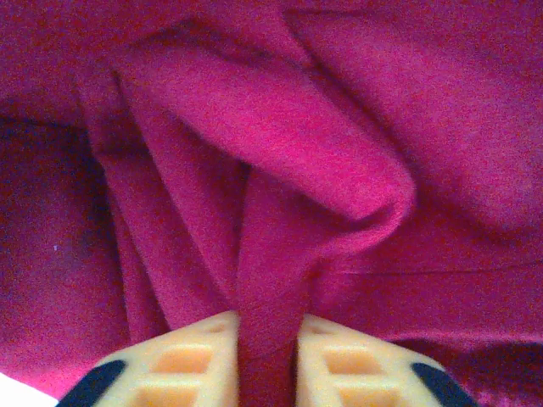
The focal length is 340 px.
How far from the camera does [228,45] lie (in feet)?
0.282

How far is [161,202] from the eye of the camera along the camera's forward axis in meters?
0.106

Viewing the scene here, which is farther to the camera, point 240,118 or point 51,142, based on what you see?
point 51,142

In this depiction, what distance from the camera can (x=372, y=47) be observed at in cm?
8.4

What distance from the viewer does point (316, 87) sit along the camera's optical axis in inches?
3.39

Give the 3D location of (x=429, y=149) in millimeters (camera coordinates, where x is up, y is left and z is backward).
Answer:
(15, -43, -87)

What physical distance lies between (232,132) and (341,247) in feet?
0.133

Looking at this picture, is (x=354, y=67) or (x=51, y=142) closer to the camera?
(x=354, y=67)

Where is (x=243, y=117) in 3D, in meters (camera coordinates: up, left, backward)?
(0.022, 0.005, -0.083)

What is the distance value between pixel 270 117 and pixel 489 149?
2.25 inches

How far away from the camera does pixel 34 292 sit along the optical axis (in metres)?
0.108

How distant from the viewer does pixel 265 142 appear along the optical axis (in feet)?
0.274

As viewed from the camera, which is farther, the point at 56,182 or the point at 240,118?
the point at 56,182

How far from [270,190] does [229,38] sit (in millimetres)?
41

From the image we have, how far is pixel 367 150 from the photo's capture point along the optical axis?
0.084 metres

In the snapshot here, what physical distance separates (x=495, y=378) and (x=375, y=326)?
1.64 inches

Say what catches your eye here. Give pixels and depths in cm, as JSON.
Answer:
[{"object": "t-shirt", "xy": [339, 170], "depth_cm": 8.3}]

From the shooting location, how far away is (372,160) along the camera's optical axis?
0.275ft
